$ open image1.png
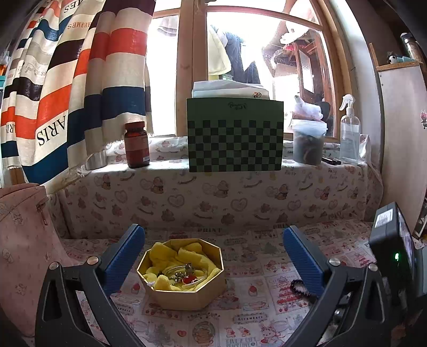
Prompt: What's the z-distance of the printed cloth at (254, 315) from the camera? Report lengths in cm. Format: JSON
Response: {"result_cm": 14.8}

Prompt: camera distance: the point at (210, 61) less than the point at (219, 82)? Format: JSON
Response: {"result": false}

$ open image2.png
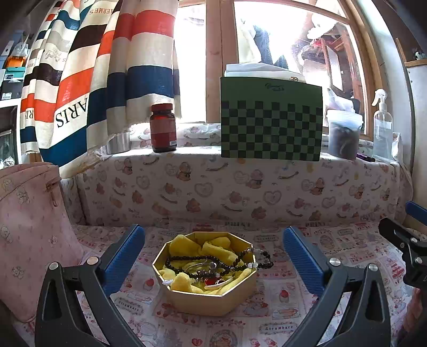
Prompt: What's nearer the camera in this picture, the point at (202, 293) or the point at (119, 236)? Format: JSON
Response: {"result": "point at (202, 293)"}

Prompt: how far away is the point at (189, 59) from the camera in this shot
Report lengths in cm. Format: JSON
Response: {"result_cm": 40.2}

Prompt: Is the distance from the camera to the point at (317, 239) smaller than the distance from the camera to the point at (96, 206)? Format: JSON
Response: {"result": true}

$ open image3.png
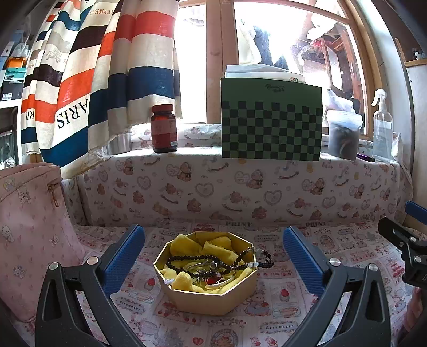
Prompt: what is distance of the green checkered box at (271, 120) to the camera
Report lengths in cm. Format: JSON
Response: {"result_cm": 23.2}

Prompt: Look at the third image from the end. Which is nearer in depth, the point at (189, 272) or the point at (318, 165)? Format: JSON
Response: {"result": "point at (189, 272)"}

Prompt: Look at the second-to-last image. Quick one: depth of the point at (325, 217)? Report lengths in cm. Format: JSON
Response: {"result_cm": 29.2}

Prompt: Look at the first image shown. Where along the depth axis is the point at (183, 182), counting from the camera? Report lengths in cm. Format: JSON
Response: {"result_cm": 32.3}

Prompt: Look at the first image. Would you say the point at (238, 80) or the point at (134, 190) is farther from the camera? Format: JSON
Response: {"result": "point at (238, 80)"}

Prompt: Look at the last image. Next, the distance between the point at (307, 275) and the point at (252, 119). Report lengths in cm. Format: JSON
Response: {"result_cm": 22.3}

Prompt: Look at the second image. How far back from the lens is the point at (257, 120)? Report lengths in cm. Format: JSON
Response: {"result_cm": 23.4}

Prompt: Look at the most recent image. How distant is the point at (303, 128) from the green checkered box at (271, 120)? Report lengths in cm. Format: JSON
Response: {"result_cm": 5.6}

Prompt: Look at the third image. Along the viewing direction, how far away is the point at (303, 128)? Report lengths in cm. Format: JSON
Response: {"result_cm": 22.7}

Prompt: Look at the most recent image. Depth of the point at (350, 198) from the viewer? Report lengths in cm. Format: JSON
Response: {"result_cm": 27.0}

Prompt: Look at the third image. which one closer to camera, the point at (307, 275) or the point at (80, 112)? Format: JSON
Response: {"result": "point at (307, 275)"}

